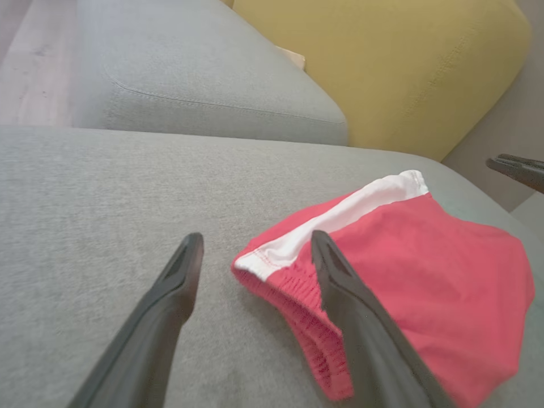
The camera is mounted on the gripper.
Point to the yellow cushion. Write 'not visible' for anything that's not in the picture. <385, 62>
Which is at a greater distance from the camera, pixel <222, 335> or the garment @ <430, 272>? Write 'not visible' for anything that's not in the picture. garment @ <430, 272>
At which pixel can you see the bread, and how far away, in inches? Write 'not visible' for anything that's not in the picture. not visible
